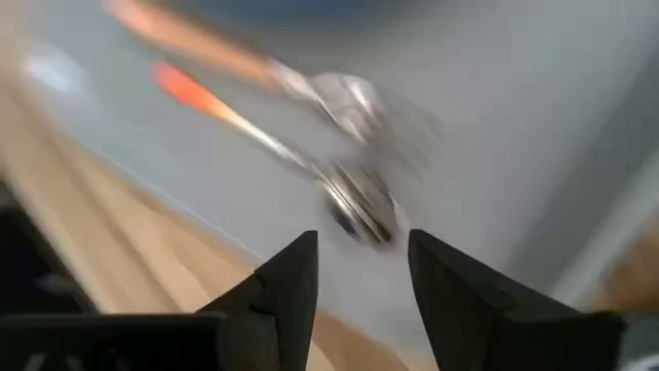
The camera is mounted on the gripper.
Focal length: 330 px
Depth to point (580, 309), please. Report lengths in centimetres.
14.2 centimetres
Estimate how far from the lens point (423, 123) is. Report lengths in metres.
0.150 metres
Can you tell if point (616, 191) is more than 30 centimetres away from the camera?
No
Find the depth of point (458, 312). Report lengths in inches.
2.9 inches
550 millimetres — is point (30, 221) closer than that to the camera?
Yes
